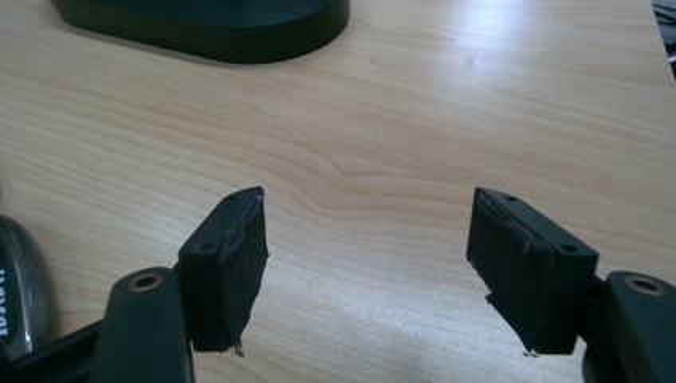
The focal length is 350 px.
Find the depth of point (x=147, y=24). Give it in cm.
26.9 cm.
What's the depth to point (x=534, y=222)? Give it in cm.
7.7 cm.
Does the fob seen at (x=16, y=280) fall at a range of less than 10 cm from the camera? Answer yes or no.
No.
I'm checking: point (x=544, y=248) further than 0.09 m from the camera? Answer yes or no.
No.
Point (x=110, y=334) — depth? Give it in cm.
5.4 cm.
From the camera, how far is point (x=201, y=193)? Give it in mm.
194 mm.
